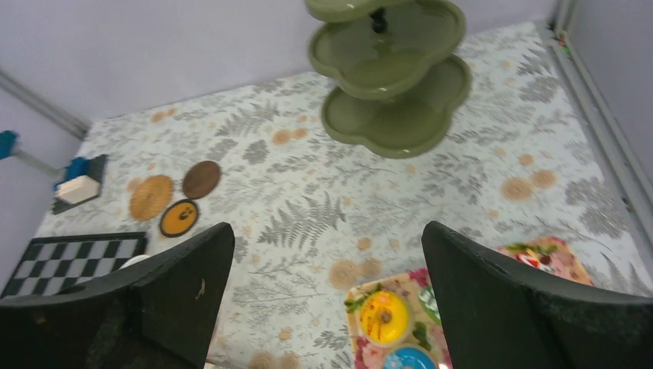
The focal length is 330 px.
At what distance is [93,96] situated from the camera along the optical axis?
0.83 m

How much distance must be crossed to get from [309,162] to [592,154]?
17.25 inches

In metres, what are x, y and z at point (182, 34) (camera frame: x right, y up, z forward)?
(-0.303, 0.317, 0.678)

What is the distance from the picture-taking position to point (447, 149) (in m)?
0.55

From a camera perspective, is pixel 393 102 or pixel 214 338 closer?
pixel 214 338

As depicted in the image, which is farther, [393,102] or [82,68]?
[82,68]

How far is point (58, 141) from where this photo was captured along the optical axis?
2.885ft

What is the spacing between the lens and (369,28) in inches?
21.05

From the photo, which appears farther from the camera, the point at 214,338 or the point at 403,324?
the point at 214,338

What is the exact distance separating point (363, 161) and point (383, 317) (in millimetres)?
267

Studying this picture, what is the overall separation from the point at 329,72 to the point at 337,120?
139 millimetres

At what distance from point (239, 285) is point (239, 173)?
225 millimetres

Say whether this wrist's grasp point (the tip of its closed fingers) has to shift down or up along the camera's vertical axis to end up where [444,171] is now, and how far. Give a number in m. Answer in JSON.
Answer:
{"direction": "up", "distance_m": 0.044}

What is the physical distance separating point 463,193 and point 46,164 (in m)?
0.90

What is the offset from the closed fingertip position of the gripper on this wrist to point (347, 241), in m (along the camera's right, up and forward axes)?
(0.029, -0.063, 0.368)

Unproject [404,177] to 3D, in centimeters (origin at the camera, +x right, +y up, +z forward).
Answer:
(12.2, 1.8, 54.4)

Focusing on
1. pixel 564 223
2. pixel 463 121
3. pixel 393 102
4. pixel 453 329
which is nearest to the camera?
pixel 453 329

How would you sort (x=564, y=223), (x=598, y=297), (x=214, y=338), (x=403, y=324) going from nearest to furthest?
(x=598, y=297) < (x=403, y=324) < (x=564, y=223) < (x=214, y=338)

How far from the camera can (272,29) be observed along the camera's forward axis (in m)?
0.67

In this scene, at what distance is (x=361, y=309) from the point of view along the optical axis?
43.5cm

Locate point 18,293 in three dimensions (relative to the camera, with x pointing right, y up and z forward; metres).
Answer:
(-0.615, -0.208, 0.651)

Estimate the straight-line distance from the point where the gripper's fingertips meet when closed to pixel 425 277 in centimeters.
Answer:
34.6

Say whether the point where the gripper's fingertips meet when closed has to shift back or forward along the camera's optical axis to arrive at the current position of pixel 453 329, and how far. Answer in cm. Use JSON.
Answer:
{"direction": "back", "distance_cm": 3.6}

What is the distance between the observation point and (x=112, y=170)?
31.01 inches

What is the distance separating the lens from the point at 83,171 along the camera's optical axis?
0.80m

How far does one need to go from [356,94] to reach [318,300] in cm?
30.4

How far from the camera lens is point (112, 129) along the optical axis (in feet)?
2.88
